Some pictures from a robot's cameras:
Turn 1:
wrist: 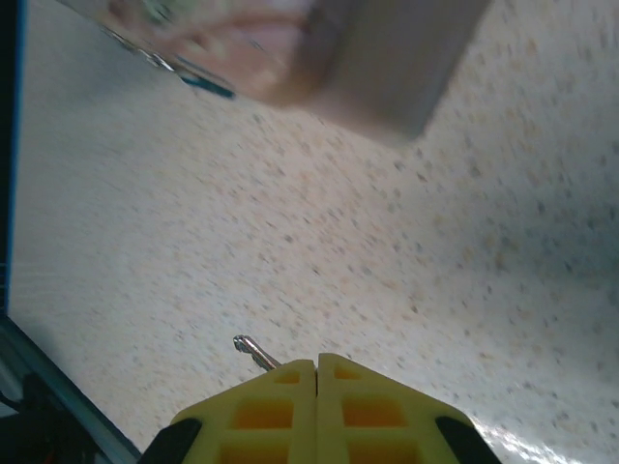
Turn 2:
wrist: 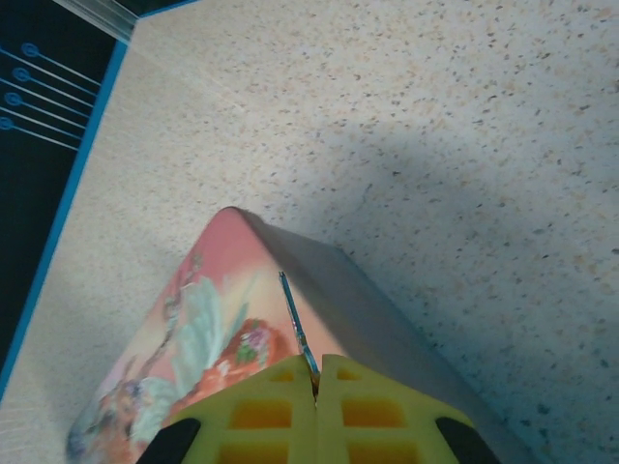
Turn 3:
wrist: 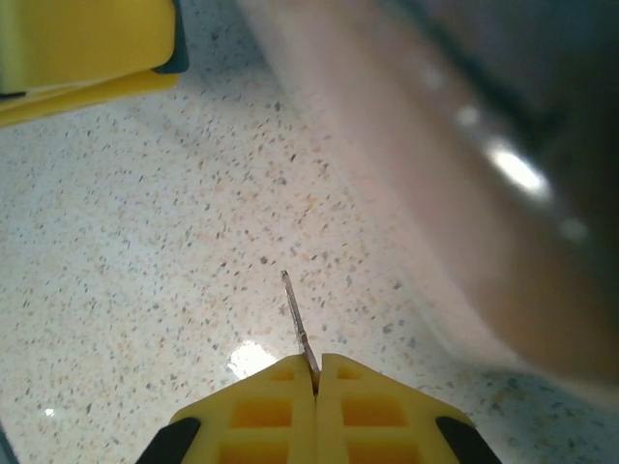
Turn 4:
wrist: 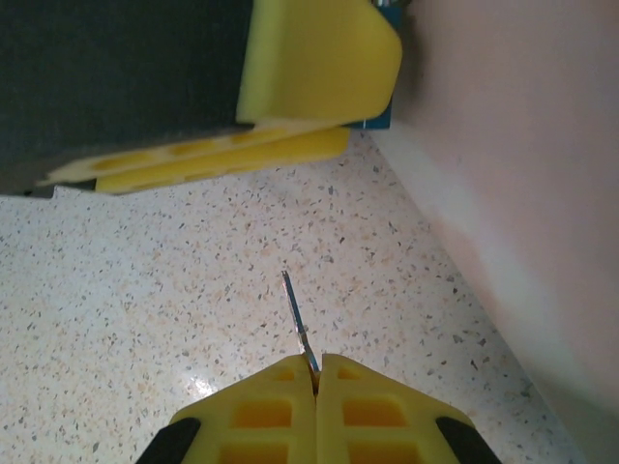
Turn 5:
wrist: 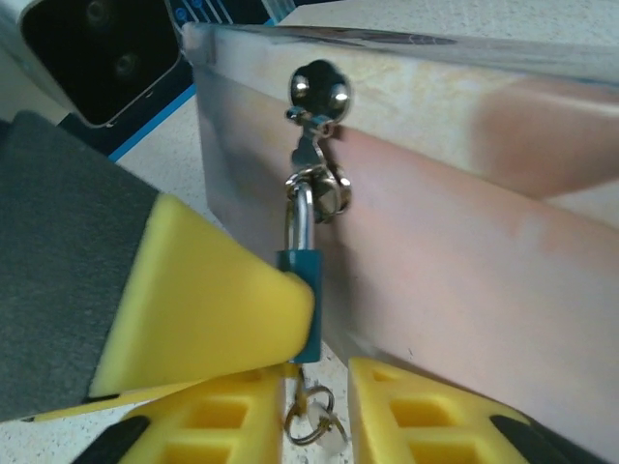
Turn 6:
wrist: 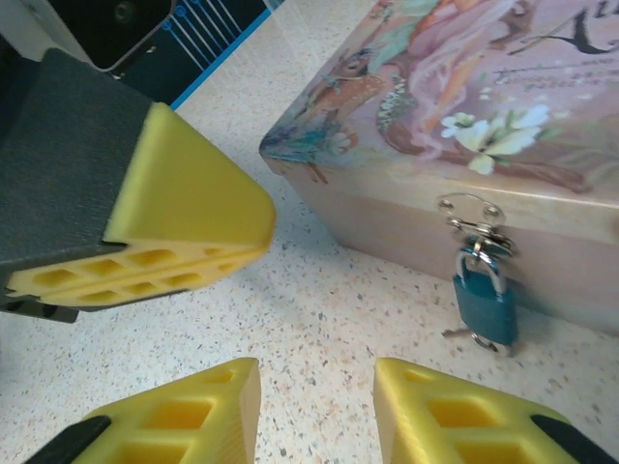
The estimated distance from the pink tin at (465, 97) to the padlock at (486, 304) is 3 inches.
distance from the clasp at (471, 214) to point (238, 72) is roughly 21 inches
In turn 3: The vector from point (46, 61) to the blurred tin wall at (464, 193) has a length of 5 inches.
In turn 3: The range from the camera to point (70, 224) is 10 inches.
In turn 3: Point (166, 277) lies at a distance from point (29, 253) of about 6 inches.
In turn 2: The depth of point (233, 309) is 6 inches.
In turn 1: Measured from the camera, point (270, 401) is 3 inches away.
